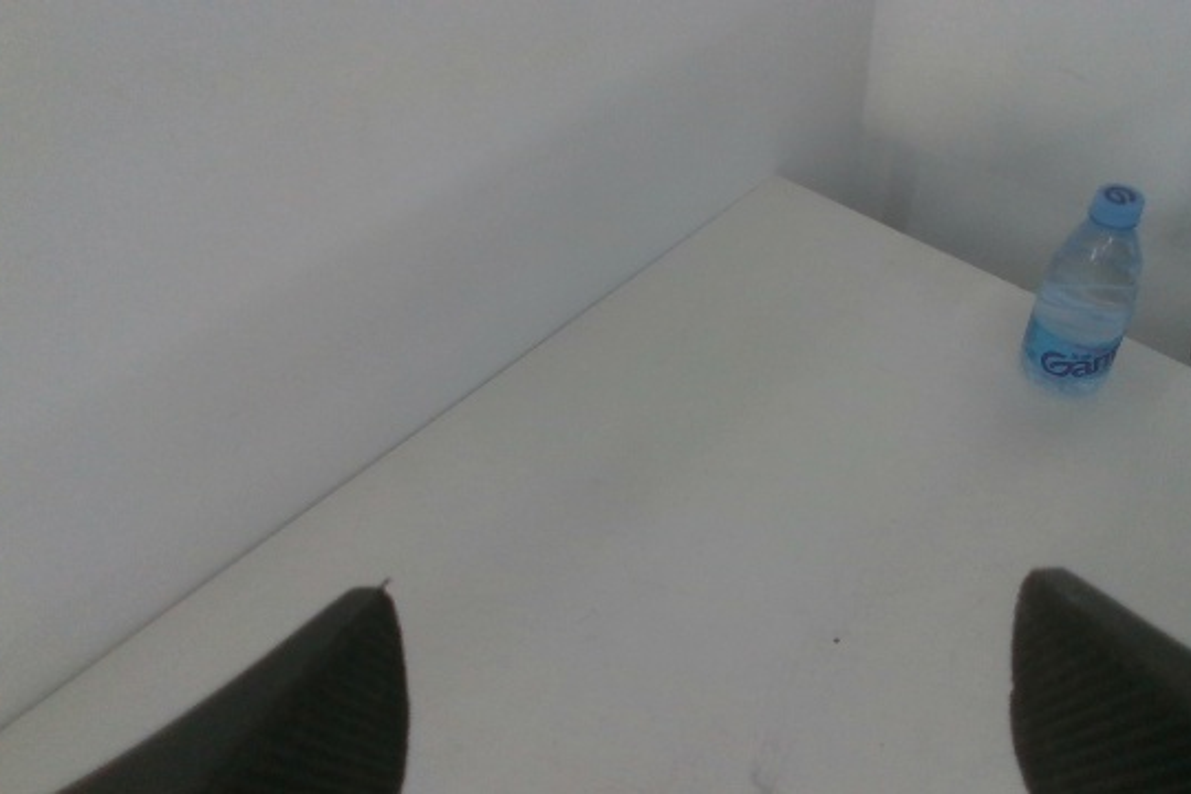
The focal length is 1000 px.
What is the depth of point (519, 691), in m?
0.616
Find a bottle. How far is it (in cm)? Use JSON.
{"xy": [1086, 296], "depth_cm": 66.8}
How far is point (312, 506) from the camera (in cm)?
71.9
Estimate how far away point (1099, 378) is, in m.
0.728
